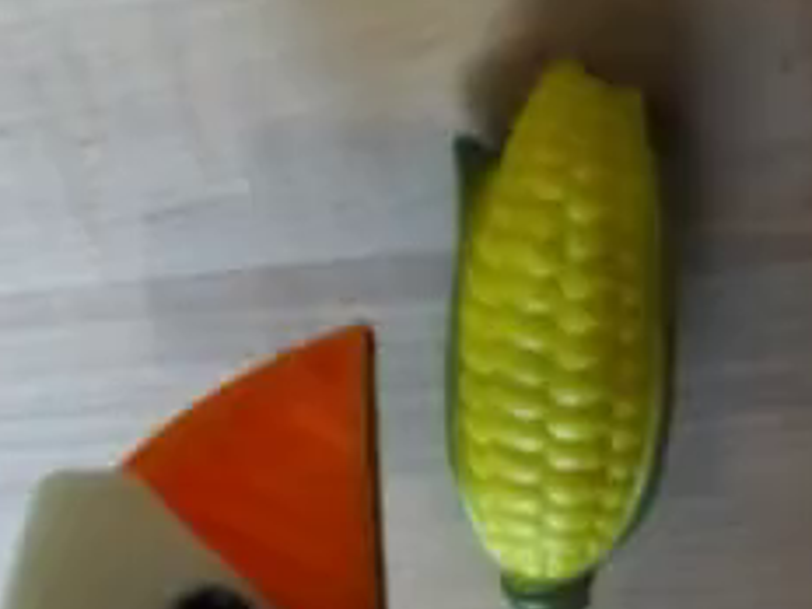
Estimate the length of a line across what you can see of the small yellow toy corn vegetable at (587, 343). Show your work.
Physical span ≈ 3.3 cm
Edges: (453, 343), (670, 343)
Apparent span = 670 − 453 = 217 px
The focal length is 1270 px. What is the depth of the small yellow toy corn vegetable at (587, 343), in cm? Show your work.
Distance = focal length × physical span ÷ apparent span = 1270 × 3.3 ÷ 217 = 19.3 cm
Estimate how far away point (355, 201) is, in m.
0.210
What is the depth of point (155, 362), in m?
0.227
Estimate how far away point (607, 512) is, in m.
0.202
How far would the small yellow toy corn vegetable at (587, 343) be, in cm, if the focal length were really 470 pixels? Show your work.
Distance = focal length × physical span ÷ apparent span = 470 × 3.3 ÷ 217 = 7.1 cm
